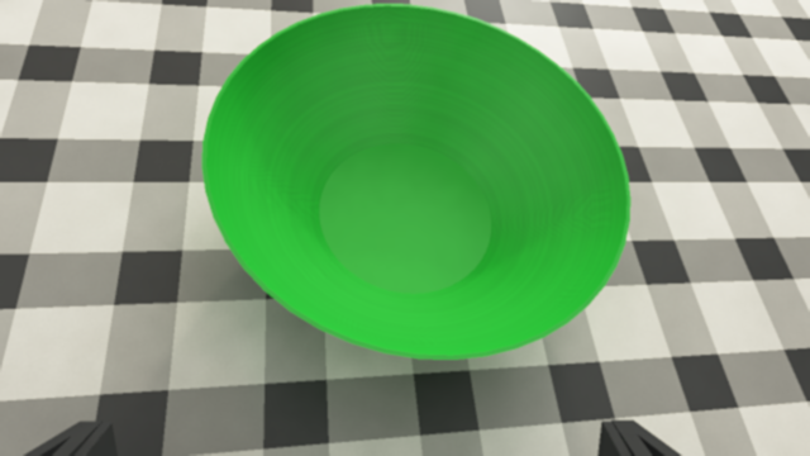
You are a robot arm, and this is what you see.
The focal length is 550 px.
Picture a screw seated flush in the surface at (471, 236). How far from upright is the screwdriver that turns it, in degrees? 0 degrees
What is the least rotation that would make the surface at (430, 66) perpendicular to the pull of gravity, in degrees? 49 degrees
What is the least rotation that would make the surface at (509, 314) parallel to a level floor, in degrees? 49 degrees
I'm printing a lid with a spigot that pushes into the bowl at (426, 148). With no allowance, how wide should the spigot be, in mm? 147mm
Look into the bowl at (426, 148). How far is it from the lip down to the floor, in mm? 44mm
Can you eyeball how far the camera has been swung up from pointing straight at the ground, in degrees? 31 degrees
